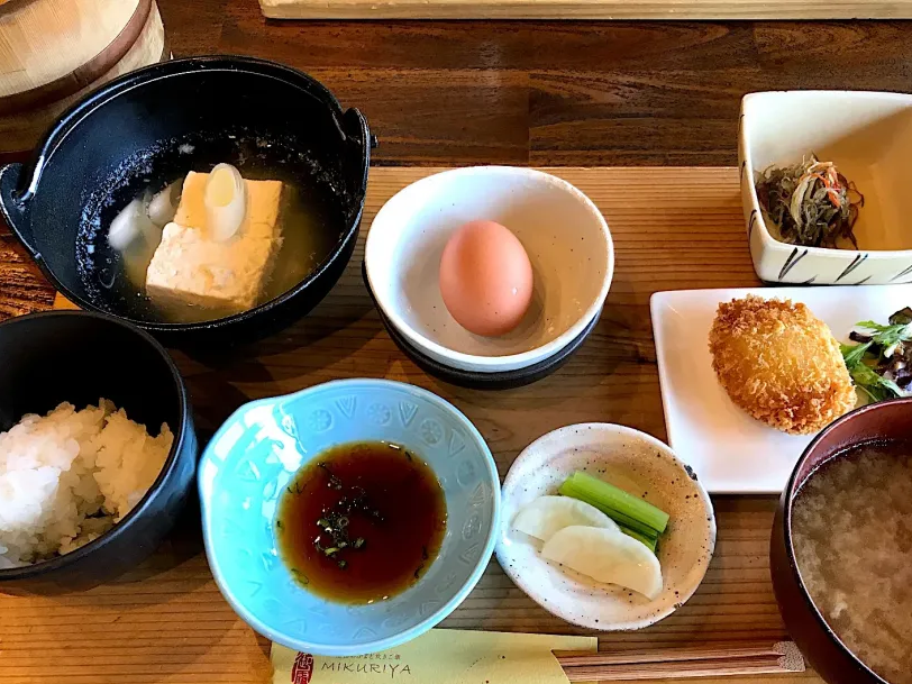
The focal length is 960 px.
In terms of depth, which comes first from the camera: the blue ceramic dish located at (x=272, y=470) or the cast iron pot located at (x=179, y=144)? blue ceramic dish
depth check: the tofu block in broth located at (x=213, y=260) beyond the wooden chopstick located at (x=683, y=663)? yep
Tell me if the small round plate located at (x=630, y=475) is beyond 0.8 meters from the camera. nope
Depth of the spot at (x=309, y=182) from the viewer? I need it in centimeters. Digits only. 49.5
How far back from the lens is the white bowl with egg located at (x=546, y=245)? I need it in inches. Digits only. 18.7
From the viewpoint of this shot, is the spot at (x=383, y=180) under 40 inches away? yep
